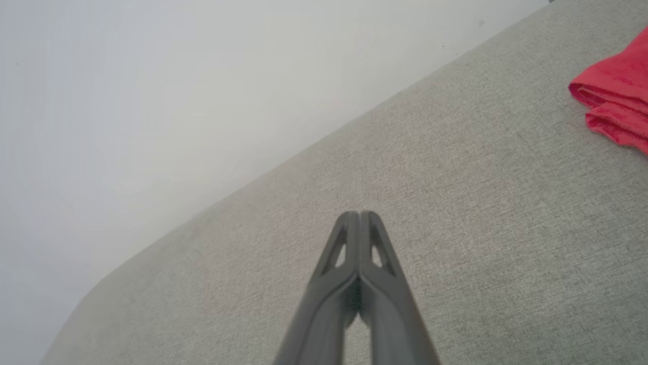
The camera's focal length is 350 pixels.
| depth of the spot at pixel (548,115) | 23 centimeters |
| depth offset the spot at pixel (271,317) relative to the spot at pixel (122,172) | -47 centimeters |
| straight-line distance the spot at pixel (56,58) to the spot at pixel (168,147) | 23 centimeters |
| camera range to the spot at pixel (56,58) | 61 centimeters |
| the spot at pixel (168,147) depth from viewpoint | 71 centimeters |
